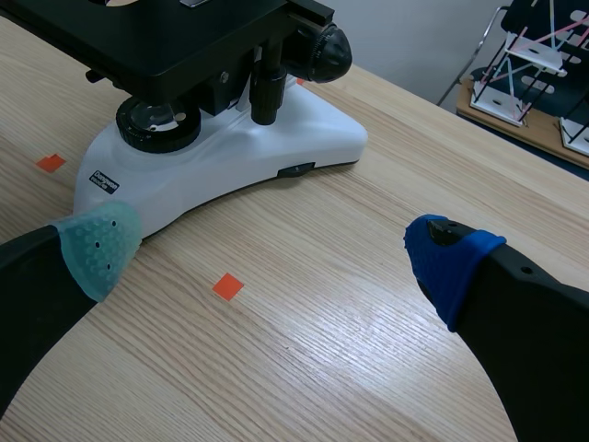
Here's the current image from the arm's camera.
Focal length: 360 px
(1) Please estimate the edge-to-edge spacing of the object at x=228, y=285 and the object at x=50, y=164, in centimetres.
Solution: 19.7 centimetres
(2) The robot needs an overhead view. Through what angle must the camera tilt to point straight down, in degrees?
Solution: 35°
